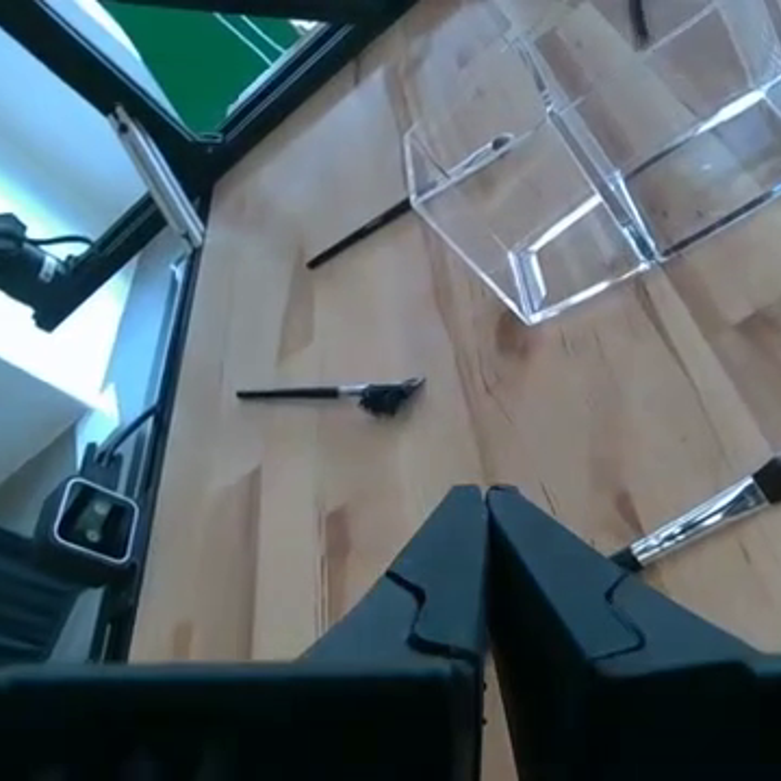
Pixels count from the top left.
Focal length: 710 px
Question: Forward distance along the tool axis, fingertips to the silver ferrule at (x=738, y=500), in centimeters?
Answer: 8.2

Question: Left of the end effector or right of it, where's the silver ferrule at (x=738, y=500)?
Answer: right

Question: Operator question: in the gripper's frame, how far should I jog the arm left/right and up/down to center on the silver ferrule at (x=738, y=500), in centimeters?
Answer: right by 7.9; down by 4.4

